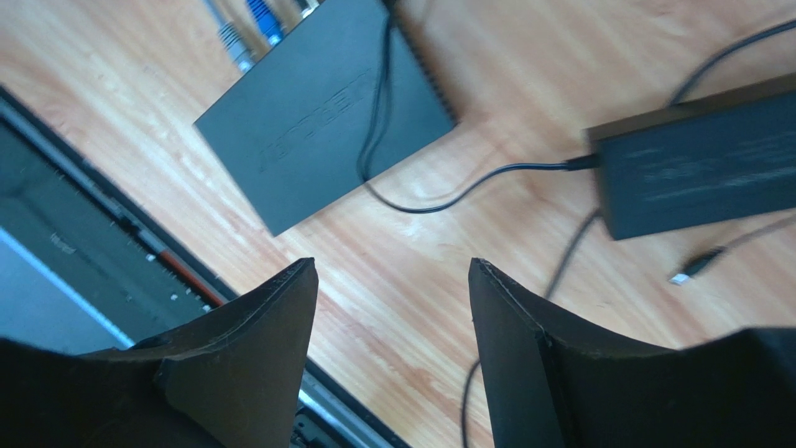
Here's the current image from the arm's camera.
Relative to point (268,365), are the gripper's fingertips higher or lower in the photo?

higher

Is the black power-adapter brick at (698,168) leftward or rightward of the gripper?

right

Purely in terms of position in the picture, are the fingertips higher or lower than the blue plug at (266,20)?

lower

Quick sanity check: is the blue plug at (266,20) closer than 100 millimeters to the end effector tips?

no

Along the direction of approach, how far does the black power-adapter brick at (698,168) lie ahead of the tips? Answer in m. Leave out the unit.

0.060

